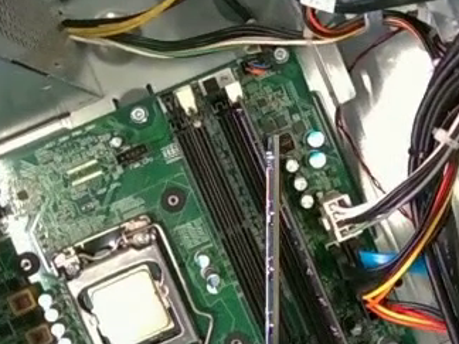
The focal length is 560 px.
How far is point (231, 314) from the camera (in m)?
0.269
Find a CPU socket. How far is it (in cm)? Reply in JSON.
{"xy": [131, 292], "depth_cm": 26.0}
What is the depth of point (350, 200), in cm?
24.8
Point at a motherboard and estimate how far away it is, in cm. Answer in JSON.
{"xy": [74, 285], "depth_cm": 26.0}
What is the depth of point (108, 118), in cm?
26.5
